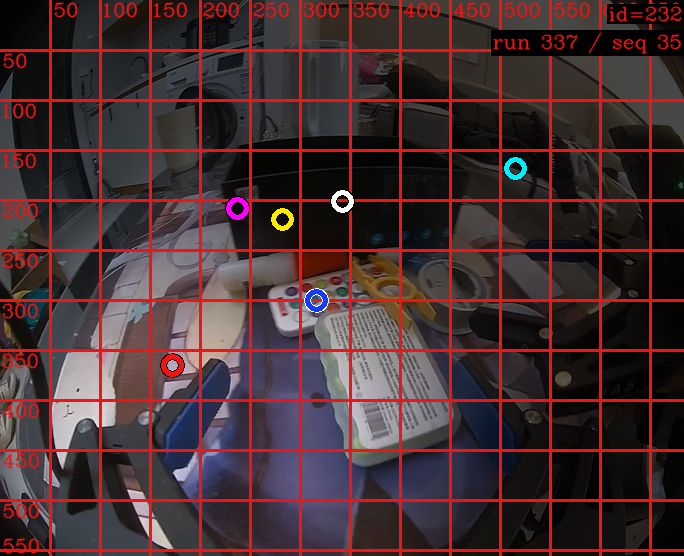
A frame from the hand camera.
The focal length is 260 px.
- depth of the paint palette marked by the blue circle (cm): 16.0
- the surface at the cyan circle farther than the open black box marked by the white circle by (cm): 69.1
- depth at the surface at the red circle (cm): 12.5
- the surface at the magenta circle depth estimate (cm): 14.6
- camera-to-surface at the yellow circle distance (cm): 16.0
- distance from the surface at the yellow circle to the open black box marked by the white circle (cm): 4.0
